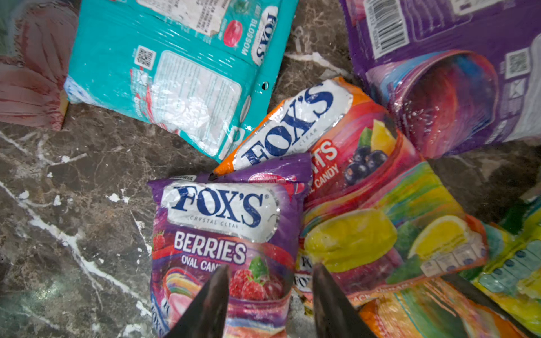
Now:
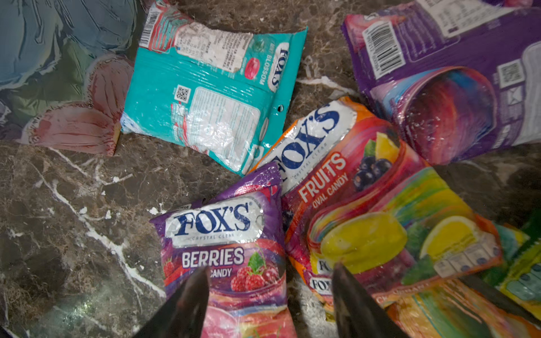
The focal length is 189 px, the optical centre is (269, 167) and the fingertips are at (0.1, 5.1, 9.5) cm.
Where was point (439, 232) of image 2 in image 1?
[431, 232]
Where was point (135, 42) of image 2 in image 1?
out of view
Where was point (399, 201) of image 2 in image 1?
[392, 197]
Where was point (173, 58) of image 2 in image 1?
[132, 9]
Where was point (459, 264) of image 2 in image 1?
[446, 264]
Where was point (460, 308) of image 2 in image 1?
[437, 303]
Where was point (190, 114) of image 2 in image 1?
[155, 84]
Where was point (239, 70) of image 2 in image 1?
[217, 34]
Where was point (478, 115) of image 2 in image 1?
[479, 107]
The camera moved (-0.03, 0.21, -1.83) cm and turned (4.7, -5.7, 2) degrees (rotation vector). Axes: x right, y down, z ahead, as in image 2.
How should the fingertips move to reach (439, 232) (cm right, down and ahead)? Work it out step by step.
Match in image 1: (431, 232)
Lens distortion: small
With the camera's turn undone = (431, 232) rotated by (-4.7, 5.7, -2) degrees = (476, 251)
Parallax in x = 476 - 439 = 37 px
Pixels from centre = 476 - 269 = 207 px
Depth = (focal length × move right - pixels from centre × move ahead) / parallax = (189 × (-0.03) - 207 × (-1.83)) / 37 = (-5.67 - (-378.81)) / 37 = 373.14 / 37 = 10.1 cm
Right of the camera ≈ 9.1 cm
Down from the camera ≈ 3.2 cm
Offset = (right, down, depth) - fingertips = (9.1, 3.2, 10.1) - (0.1, 5.1, 9.5) = (9.0, -1.9, 0.6) cm
Between the fingers? no
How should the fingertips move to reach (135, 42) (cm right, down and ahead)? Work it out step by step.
Match in image 1: out of view, so can't triangulate
Estimated depth ≈ 21.2 cm
Right of the camera ≈ -15.1 cm
Down from the camera ≈ -13.2 cm
Offset = (right, down, depth) - fingertips = (-15.1, -13.2, 21.2) - (0.1, 5.1, 9.5) = (-15.2, -18.3, 11.7) cm
Between the fingers? no
